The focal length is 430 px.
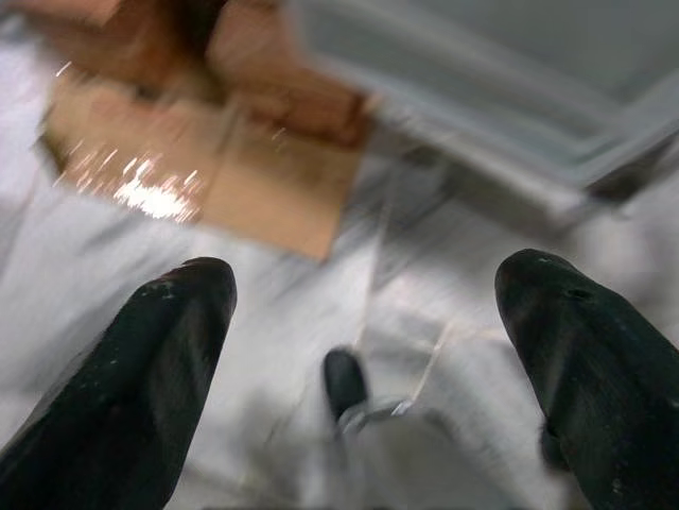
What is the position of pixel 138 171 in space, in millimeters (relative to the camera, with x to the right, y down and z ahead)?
(-354, -149, 756)

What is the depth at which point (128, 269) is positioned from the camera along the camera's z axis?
724mm

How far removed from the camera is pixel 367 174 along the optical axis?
0.743 m

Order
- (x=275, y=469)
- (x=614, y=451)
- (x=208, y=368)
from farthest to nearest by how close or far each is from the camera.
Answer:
(x=275, y=469), (x=208, y=368), (x=614, y=451)

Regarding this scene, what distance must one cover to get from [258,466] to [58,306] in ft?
1.388

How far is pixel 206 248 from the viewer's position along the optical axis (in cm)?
72.7

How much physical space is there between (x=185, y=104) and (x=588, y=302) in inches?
32.76

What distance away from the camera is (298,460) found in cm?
66.4

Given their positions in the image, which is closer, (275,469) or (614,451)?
(614,451)

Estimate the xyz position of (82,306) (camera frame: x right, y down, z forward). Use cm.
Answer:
(-42.9, 8.3, 71.7)

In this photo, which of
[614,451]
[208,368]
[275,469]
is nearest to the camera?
[614,451]

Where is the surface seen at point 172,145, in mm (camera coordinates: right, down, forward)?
(-298, -198, 766)

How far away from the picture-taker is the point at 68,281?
0.724 metres

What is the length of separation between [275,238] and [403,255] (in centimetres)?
21.5

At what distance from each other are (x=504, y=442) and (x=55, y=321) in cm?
74.8

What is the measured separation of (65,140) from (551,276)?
2.951 feet

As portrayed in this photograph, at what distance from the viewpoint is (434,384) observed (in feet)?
2.208

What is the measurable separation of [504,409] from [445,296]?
0.194 meters

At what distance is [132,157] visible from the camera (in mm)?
762

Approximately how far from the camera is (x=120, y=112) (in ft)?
2.574

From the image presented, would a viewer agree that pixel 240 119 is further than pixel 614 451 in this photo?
Yes

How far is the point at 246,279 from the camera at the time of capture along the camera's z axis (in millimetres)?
714

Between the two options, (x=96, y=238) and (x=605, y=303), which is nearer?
(x=605, y=303)
